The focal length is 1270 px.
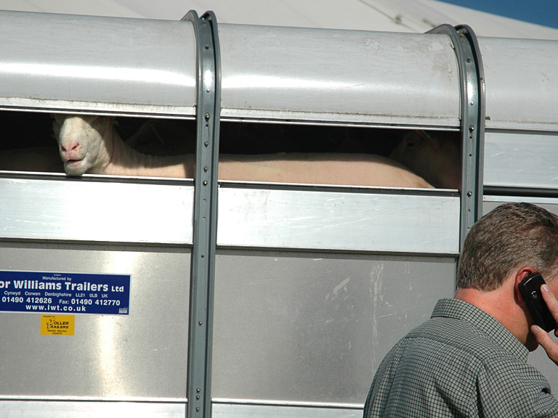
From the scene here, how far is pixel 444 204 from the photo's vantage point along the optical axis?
5.30m

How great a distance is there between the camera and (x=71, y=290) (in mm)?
5004

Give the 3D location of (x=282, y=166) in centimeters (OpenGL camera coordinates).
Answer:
(1, 19, -572)

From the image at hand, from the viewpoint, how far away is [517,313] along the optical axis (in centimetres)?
304

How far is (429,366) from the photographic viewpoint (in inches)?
112

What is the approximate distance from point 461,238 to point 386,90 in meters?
0.70

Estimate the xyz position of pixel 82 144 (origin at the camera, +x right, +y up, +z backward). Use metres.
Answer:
(-0.77, 0.26, -5.01)

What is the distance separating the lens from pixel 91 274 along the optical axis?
5011 mm

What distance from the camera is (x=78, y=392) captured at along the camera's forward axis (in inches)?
197

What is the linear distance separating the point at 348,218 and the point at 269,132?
1305 mm

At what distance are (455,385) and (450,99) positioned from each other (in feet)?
9.26

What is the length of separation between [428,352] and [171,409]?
2.28 metres

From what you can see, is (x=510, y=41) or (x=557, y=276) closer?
(x=557, y=276)

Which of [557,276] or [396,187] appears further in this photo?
[396,187]

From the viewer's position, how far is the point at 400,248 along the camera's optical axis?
5234 mm

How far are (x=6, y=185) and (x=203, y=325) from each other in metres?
0.95

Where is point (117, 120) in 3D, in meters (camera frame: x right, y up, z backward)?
(-0.74, 0.40, -5.80)

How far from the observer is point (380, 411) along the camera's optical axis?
311 centimetres

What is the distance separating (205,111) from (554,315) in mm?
2488

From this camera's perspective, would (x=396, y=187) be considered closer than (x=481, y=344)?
No

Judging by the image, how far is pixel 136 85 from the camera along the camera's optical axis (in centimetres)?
516
